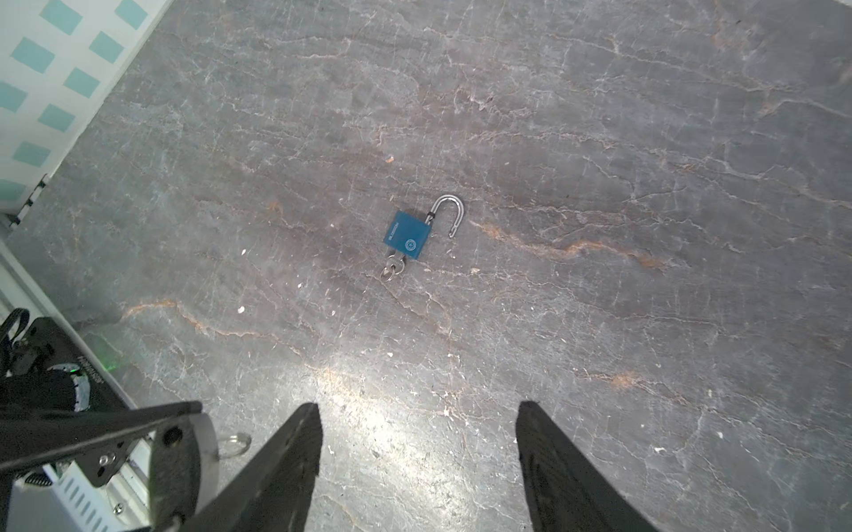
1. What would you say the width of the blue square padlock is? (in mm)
38 mm
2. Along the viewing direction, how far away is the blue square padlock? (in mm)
About 291 mm.
